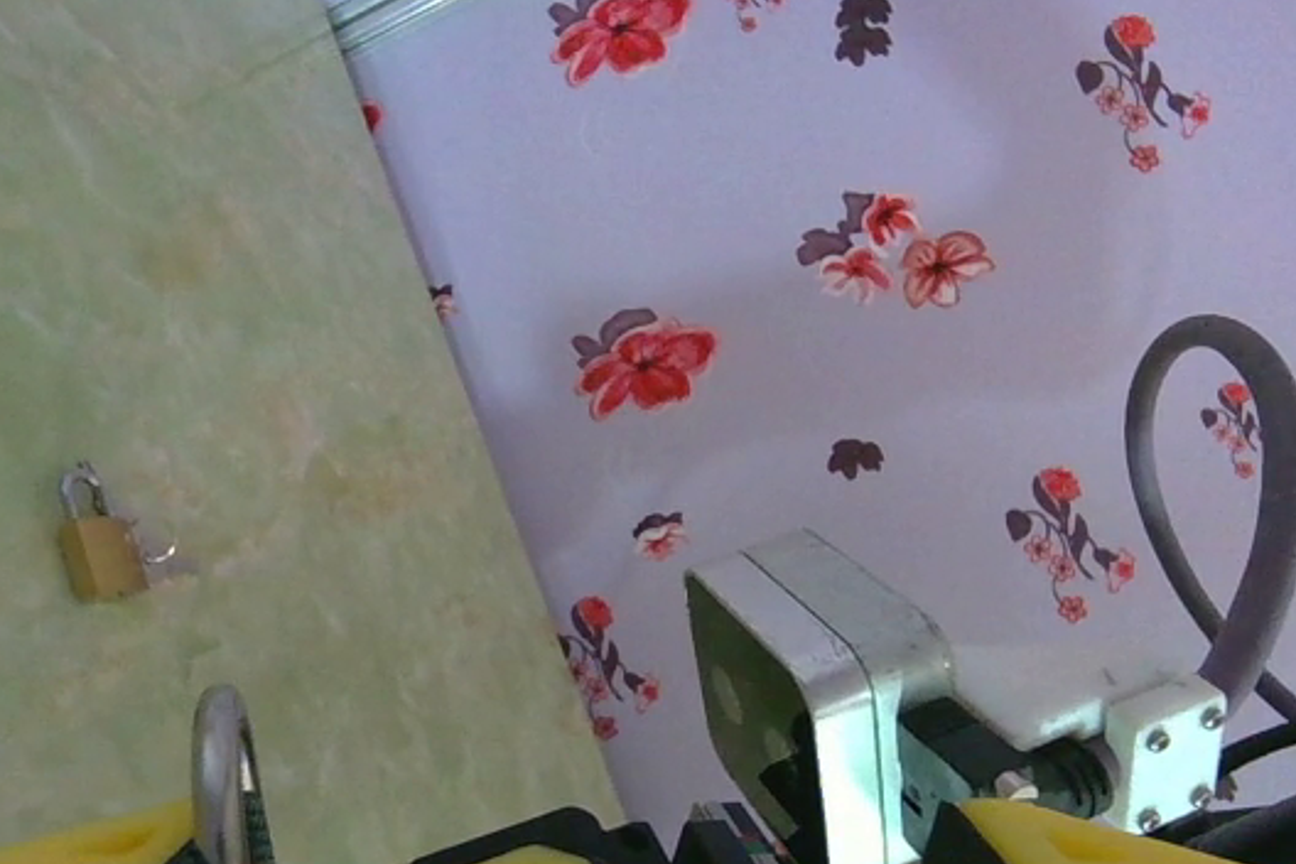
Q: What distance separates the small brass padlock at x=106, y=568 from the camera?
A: Approx. 29.5 cm
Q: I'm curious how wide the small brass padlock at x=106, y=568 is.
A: Approx. 2.3 cm
